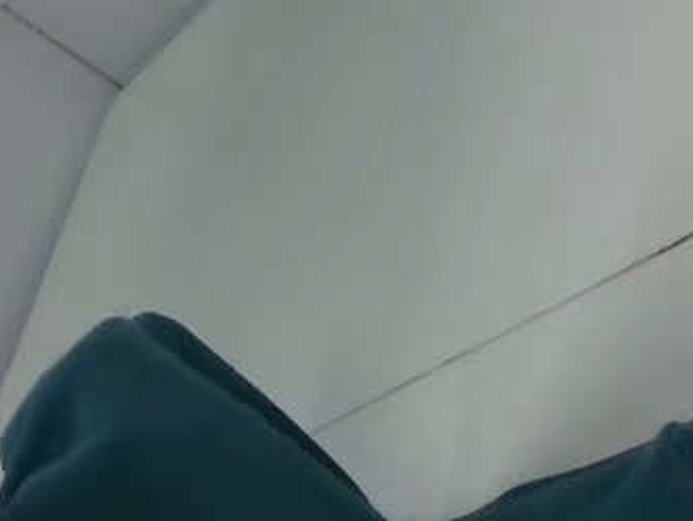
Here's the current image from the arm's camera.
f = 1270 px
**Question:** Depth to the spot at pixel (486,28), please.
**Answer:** About 672 millimetres.

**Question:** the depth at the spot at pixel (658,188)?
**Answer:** About 478 millimetres.

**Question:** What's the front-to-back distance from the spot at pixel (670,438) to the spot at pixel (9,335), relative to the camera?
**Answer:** About 727 millimetres.

